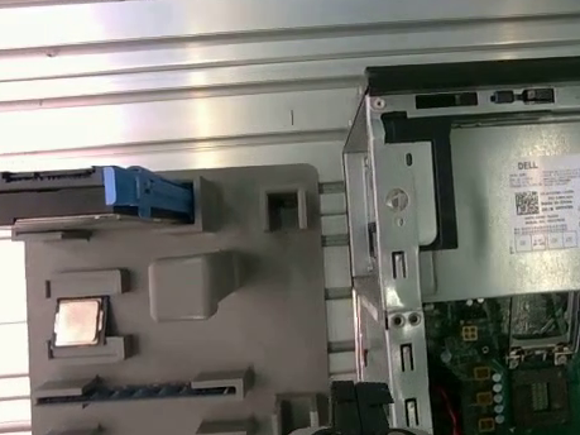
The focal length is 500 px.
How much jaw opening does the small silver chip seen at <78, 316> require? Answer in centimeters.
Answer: 3.5
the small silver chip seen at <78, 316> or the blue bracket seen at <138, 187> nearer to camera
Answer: blue bracket
